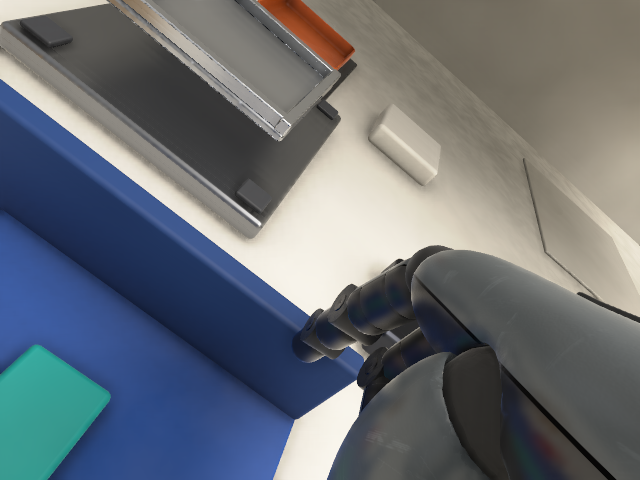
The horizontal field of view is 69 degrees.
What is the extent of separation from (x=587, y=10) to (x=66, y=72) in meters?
1.307

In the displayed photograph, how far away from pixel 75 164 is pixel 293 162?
0.229 metres

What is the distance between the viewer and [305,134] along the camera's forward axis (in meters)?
0.463

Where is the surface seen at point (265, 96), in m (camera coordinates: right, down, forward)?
(-0.040, -0.106, 0.344)

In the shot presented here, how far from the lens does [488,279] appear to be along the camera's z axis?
0.100 metres

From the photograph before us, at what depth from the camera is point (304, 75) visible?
1.457ft

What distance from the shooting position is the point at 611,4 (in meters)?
1.165

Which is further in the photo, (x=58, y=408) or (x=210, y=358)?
(x=210, y=358)

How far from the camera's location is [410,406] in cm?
8.4

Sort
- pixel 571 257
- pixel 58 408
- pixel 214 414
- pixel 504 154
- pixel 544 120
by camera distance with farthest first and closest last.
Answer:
1. pixel 544 120
2. pixel 504 154
3. pixel 571 257
4. pixel 214 414
5. pixel 58 408

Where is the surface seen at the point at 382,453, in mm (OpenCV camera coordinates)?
(11, 39, 84)

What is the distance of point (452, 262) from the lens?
11.6 cm

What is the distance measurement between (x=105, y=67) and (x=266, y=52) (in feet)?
0.473

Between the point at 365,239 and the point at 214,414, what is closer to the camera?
the point at 214,414

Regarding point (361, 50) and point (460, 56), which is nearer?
point (361, 50)

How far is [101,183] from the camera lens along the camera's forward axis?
0.209 metres

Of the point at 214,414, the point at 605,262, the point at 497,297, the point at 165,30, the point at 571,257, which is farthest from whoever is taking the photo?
the point at 605,262

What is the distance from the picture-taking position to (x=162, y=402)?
0.226 metres

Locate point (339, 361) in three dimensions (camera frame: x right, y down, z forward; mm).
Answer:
(10, 60, 229)

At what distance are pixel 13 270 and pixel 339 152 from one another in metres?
0.370

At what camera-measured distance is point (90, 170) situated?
0.683 ft

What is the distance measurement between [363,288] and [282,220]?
234mm

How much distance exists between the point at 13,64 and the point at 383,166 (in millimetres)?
391
